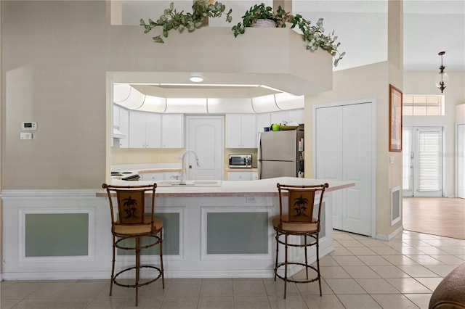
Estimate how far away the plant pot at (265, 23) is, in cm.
292.4
